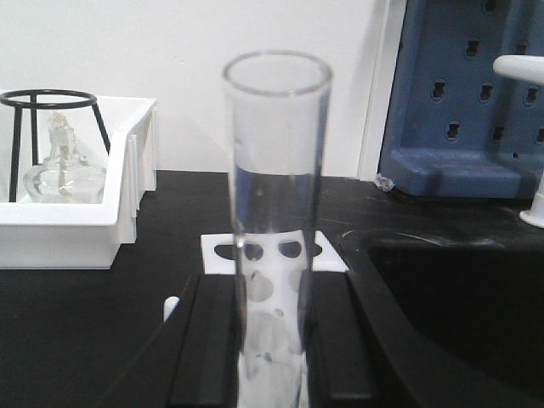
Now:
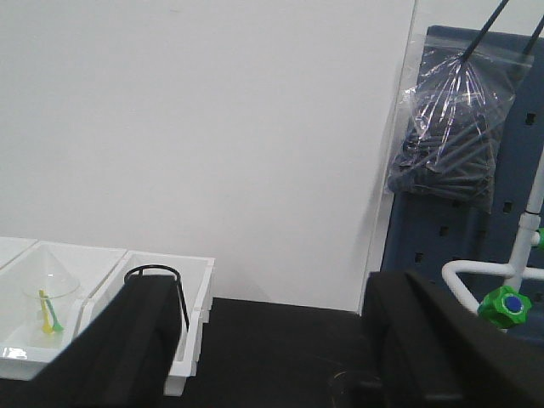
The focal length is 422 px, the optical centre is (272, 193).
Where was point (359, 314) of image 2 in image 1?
[358, 179]
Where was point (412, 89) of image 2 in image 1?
out of view
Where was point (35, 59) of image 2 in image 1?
out of view
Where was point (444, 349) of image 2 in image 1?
on the gripper
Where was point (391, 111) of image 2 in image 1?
out of view
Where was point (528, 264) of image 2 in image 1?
out of view
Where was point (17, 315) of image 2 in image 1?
out of view
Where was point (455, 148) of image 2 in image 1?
out of view
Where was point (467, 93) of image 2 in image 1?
out of view
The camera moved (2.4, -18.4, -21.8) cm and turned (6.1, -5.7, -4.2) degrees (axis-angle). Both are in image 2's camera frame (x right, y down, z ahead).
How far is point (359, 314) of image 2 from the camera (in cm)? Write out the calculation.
In image 1: (358, 179)
Lens distortion: small
Corrected for the turn = (358, 179) rotated by (-6.1, 5.7, 4.2) degrees = (402, 232)
Shift in y = 232 - 314 = -82 px
Pixels from centre = 232 - 193 = 39 px
Depth = (focal length * move down - pixels from centre * move ahead) / shift = (422 * (-18.4) - 39 * (-21.8)) / (-82) = (-7764.8 - (-850.2)) / (-82) = -6914.6 / (-82) = 84.3 cm
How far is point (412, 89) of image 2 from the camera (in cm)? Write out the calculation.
In image 1: out of view, so can't triangulate
Depth by eye ≈ 70.7 cm
